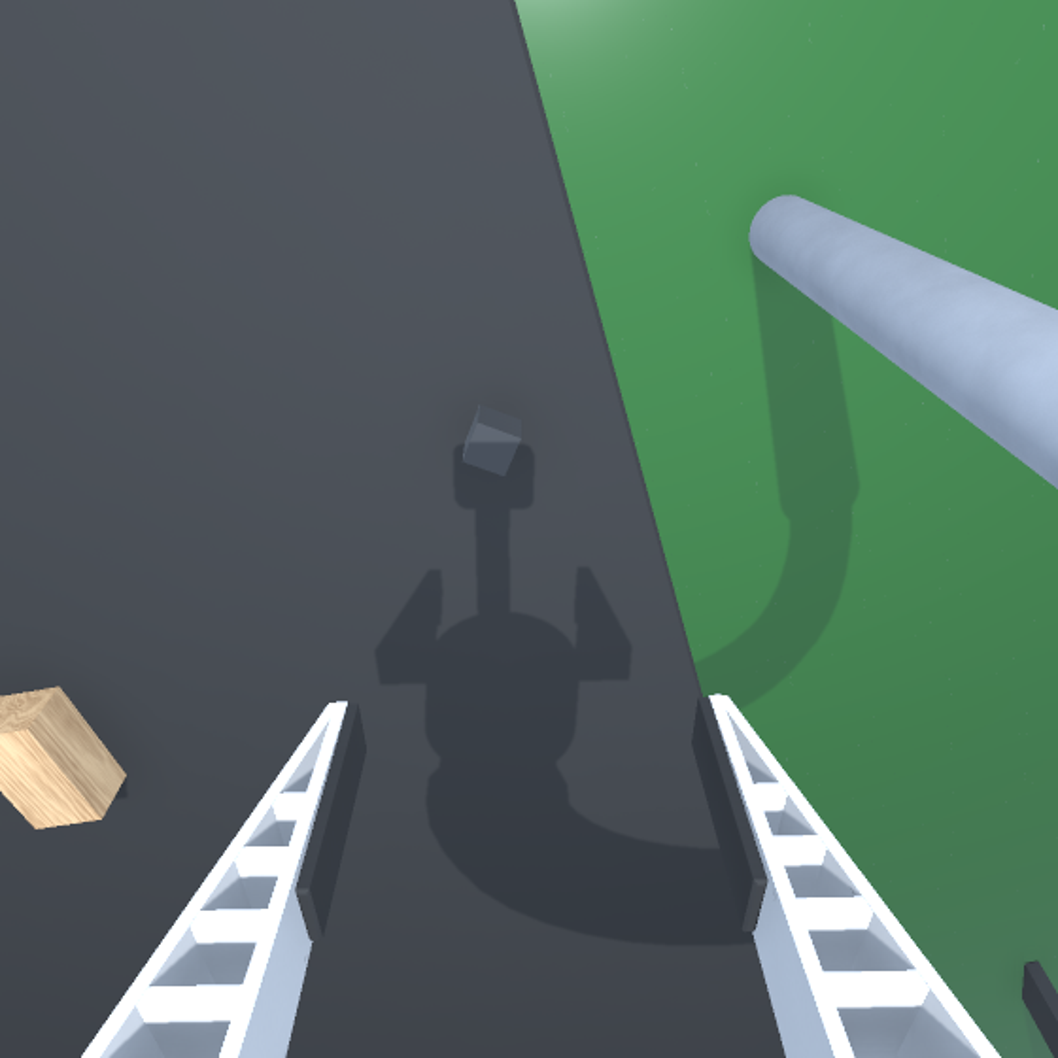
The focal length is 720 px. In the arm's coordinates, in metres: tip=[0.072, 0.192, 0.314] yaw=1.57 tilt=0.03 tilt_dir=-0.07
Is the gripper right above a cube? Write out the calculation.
Cube: at (492, 441)
Where the gripper would land: (523, 351)
Gap right in the image ≈ -0.015 m
Gap up in the image ≈ -0.034 m
Image right, in the arm's axes = (cos(yaw), sin(yaw)) = (cos(1.57), sin(1.57)) = (0.001, 1.000)
Image up, in the arm's axes = (-sin(yaw), cos(yaw)) = (-1.000, 0.001)
Move = gap right × image right + gap up × image up = -0.015 × (0.001, 1.000) + (-0.034) × (-1.000, 0.001) = (0.034, -0.015) m
New position = tip + move = (0.072, 0.192) + (0.034, -0.015) = (0.106, 0.177) m
Distance to move = √(0.034² + (-0.015)²) = 0.037 m
Lined up (within 0.02 m)? 0.037 ≥ 0.02, so no
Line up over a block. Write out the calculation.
Block: at (53, 760)
Where the gripper would land: (523, 351)
Gap right in the image ≈ -0.274 m
Gap up in the image ≈ -0.225 m
Image right, in the arm's axes = (cos(yaw), sin(yaw)) = (cos(1.57), sin(1.57)) = (0.001, 1.000)
Image up, in the arm's axes = (-sin(yaw), cos(yaw)) = (-1.000, 0.001)
Move = gap right × image right + gap up × image up = -0.274 × (0.001, 1.000) + (-0.225) × (-1.000, 0.001) = (0.225, -0.274) m
New position = tip + move = (0.072, 0.192) + (0.225, -0.274) = (0.297, -0.082) m
Distance to move = √(0.225² + (-0.274)²) = 0.355 m
Lined up before the move (within 0.02 m)? 0.355 ≥ 0.02, so no
